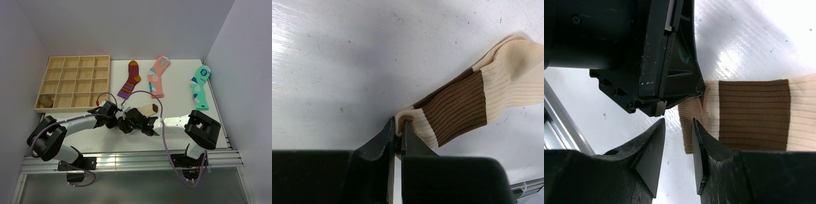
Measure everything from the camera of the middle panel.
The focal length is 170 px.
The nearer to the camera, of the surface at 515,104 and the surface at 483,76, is the surface at 483,76.
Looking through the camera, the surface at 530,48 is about 163 mm away.
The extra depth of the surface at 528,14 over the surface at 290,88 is 47 mm.
